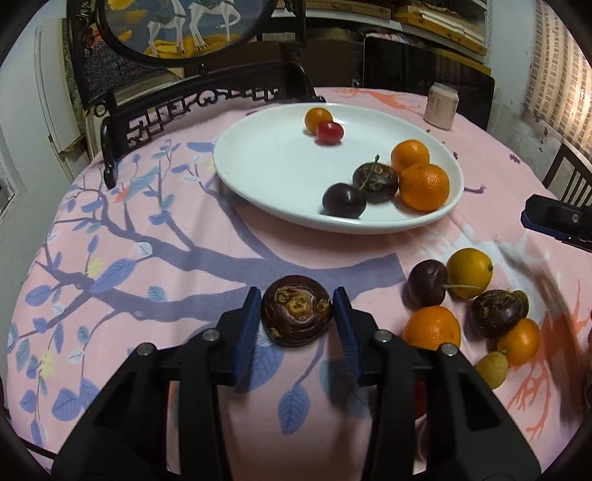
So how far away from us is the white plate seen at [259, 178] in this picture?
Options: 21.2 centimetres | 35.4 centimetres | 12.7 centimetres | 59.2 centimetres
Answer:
21.2 centimetres
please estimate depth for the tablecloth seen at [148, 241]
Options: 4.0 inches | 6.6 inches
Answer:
6.6 inches
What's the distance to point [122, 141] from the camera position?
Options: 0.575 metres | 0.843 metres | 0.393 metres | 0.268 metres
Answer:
0.268 metres
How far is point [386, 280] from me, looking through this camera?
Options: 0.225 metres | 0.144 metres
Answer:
0.144 metres
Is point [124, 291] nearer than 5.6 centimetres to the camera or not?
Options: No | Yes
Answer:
No
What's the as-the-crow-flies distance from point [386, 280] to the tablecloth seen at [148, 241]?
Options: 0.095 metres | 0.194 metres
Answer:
0.194 metres
